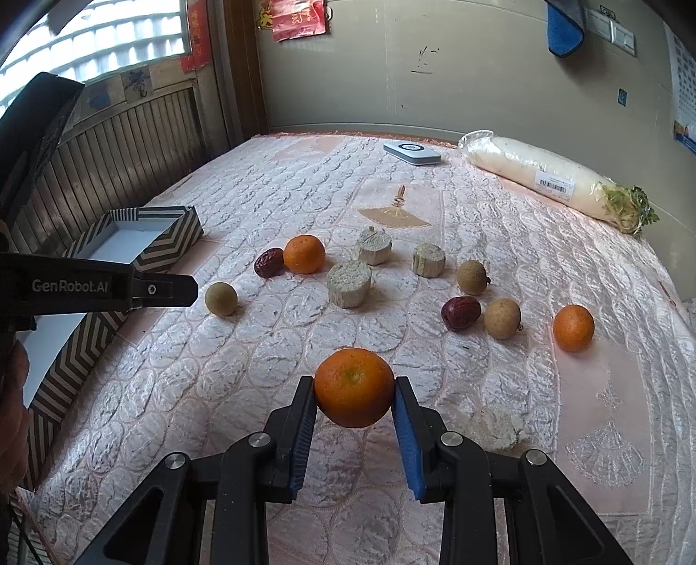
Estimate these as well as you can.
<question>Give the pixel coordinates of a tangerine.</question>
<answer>column 354, row 387</answer>
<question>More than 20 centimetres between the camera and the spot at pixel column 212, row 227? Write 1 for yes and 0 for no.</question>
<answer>1</answer>
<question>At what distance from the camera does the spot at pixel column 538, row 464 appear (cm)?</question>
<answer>5.3 centimetres</answer>
